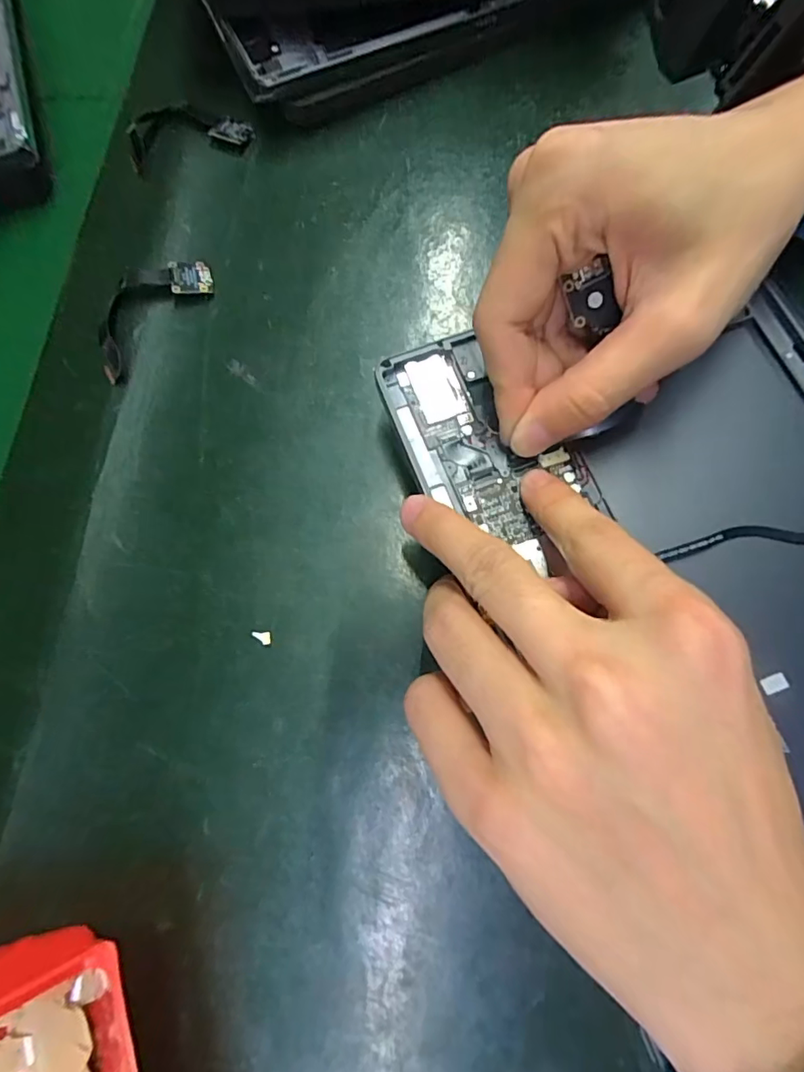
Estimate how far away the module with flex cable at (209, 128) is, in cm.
27.3
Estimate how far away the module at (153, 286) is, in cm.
24.9
